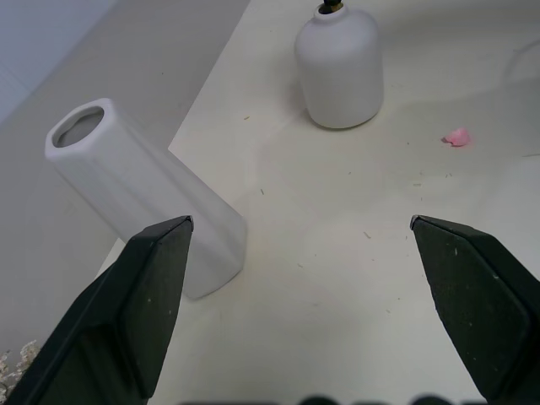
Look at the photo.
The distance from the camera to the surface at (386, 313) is 208 mm.
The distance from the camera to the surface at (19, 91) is 590 mm.
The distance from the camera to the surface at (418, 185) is 255 mm.
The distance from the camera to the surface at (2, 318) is 307 mm.
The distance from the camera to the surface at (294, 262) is 251 mm.
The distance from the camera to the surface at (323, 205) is 271 mm.
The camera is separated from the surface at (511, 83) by 280 mm.
